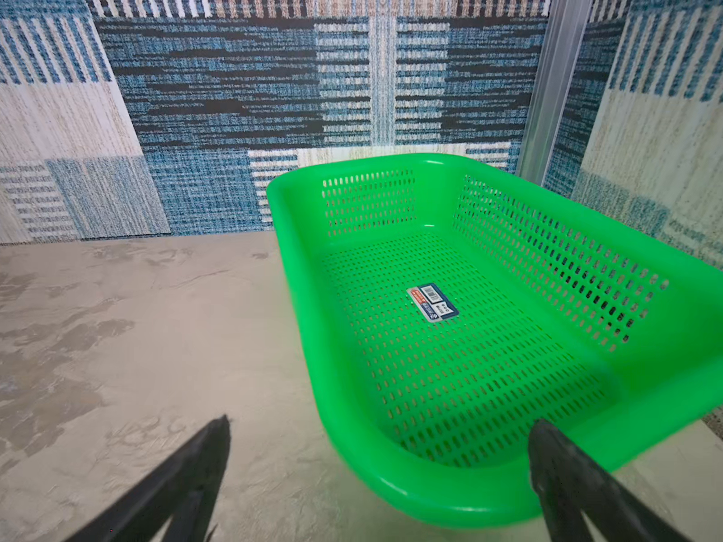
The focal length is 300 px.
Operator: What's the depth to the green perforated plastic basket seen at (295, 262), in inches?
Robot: Somewhere near 8 in.
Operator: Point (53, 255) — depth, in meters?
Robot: It's 0.43 m away.
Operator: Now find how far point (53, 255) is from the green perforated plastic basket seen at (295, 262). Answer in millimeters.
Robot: Somewhere around 433 mm.
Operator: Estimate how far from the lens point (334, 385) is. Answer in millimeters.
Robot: Looks like 130 mm.
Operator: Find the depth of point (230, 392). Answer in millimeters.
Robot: That's 249 mm.
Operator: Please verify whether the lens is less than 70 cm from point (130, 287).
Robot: Yes.
